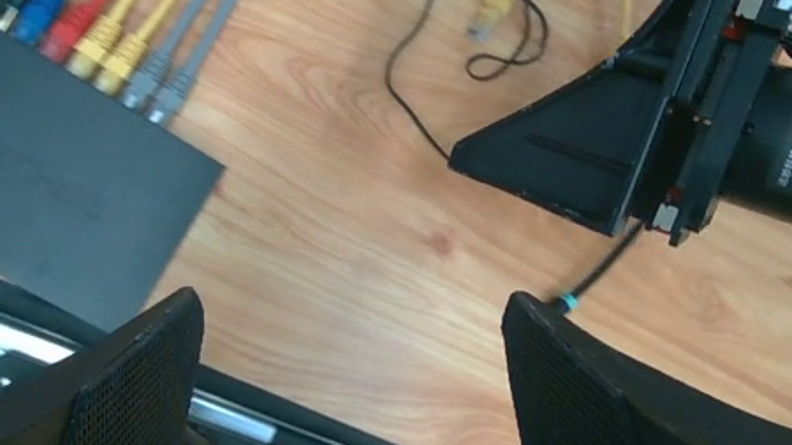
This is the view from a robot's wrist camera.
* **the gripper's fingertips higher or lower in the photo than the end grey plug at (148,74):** lower
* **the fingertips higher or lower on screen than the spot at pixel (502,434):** higher
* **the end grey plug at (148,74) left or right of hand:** left
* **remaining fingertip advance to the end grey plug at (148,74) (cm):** 19
